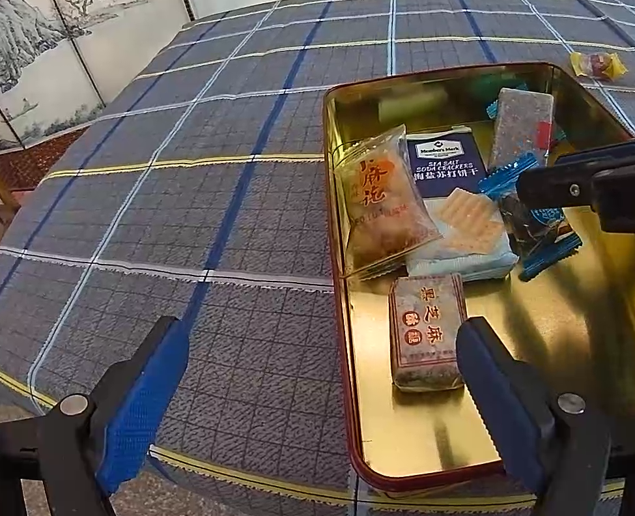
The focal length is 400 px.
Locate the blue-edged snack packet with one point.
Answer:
[532,214]

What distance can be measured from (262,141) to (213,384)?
0.199m

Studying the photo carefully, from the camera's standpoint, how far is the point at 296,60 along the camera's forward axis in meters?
0.409

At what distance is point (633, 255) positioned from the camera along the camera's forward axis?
0.576ft

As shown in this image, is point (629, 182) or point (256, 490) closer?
point (629, 182)

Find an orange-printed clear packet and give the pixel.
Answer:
[382,201]

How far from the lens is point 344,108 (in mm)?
256

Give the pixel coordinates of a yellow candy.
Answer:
(596, 64)

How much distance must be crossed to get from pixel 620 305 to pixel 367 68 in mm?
311

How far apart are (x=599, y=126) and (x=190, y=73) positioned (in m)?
0.455

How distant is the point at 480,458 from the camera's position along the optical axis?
0.464 ft

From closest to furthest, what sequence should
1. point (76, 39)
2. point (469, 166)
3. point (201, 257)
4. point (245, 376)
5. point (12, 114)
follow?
point (245, 376) < point (469, 166) < point (201, 257) < point (76, 39) < point (12, 114)

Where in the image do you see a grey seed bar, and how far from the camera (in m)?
(520, 126), 0.205 m

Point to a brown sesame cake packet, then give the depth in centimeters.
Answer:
(426, 331), 15.6 centimeters

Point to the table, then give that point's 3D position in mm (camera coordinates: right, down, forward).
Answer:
(208, 189), at (-80, -49, 284)

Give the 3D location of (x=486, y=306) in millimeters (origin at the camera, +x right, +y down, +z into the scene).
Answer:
(82, 25, 184)

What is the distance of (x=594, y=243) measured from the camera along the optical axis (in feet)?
0.620

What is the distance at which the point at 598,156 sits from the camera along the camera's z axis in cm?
14.7

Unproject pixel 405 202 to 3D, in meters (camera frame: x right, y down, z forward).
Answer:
(0.043, -0.027, 0.193)

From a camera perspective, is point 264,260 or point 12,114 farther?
point 12,114

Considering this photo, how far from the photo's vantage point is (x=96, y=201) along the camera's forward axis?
0.310 metres

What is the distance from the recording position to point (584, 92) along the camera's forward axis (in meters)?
0.200

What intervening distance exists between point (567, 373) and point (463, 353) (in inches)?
3.69
